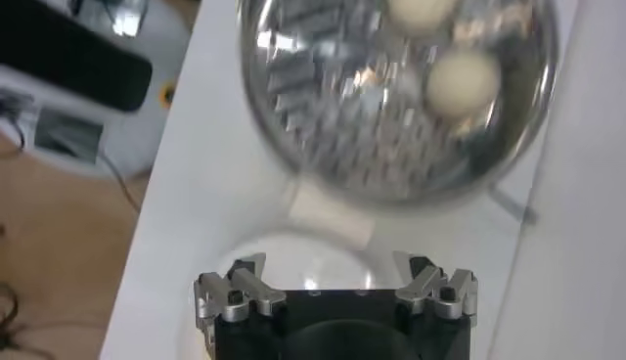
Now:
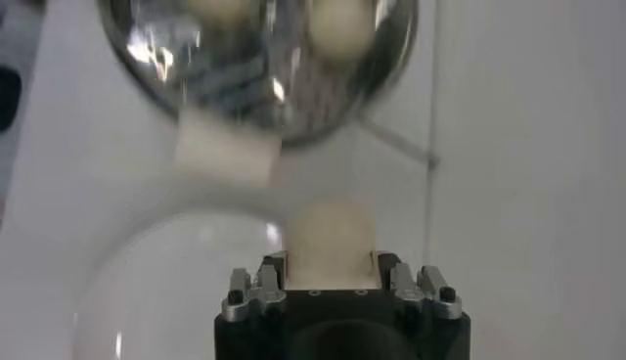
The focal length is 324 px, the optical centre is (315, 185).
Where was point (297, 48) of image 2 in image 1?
[411, 108]
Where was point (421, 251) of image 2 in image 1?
[497, 307]
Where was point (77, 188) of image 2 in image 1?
[194, 197]
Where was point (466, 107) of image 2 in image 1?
[583, 167]
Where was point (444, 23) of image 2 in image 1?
[576, 64]
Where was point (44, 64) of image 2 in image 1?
[183, 87]
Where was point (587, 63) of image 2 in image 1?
out of view
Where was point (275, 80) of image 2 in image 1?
[385, 139]
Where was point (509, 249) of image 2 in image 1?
[606, 343]
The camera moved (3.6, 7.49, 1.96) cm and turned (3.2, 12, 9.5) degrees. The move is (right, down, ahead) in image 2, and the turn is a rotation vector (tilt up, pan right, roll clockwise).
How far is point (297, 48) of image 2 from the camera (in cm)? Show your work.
Match in image 1: (411, 108)
Lens distortion: small
With the camera's turn undone = (411, 108) rotated by (-3.2, -12, -9.5) degrees = (328, 121)
Disparity in y = 121 − 48 = 73 px
Pixels from centre = 121 − 185 = -64 px
Depth = (focal length × move down − pixels from centre × move ahead) / disparity = (324 × 7.49 − (-64) × 1.96) / 73 = (2426.76 − (-125.44)) / 73 = 2552.2 / 73 = 35.0 cm
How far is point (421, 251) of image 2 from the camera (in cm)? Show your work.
Match in image 1: (497, 307)
Lens distortion: small
With the camera's turn undone = (497, 307) rotated by (-3.2, -12, -9.5) degrees = (436, 291)
Disparity in y = 291 − 251 = 40 px
Pixels from centre = 291 − 185 = 106 px
Depth = (focal length × move down − pixels from centre × move ahead) / disparity = (324 × 7.49 − 106 × 1.96) / 40 = (2426.76 − 207.76) / 40 = 2219 / 40 = 55.5 cm
